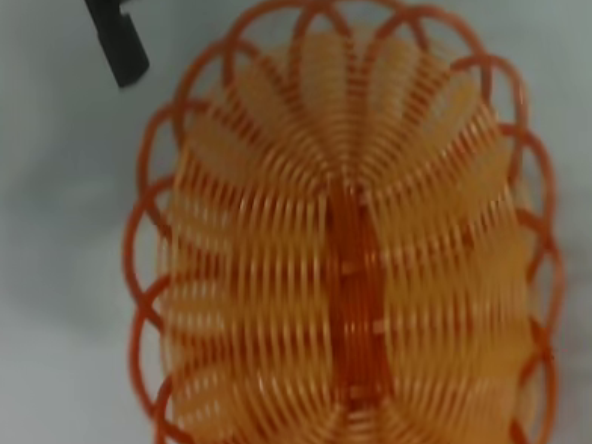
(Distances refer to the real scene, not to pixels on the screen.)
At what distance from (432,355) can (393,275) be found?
2.9 centimetres

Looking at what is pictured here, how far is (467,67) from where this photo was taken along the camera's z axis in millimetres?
312

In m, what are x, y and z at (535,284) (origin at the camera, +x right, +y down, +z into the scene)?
(0.078, 0.020, 0.293)

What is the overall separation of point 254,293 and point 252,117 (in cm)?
5.9

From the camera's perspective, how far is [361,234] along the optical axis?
30.1 cm

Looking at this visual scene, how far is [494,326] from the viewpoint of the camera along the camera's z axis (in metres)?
0.277

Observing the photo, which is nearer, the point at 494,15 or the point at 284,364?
the point at 284,364

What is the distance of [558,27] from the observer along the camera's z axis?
32.5cm

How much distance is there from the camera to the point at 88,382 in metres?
0.299

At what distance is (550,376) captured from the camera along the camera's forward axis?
28.2 cm

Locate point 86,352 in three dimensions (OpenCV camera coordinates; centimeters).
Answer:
(-6.7, 4.2, 30.3)

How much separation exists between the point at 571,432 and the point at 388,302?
69 mm

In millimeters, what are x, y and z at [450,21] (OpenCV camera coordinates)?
(54, -71, 320)

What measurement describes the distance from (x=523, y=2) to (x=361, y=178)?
0.303ft

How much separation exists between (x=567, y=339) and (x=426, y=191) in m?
0.066

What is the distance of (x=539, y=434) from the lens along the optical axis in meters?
0.277

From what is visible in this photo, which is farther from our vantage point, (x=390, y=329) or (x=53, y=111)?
(x=53, y=111)

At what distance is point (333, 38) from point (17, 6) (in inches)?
5.00

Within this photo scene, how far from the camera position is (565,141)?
0.310 m

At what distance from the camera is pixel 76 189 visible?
1.061ft
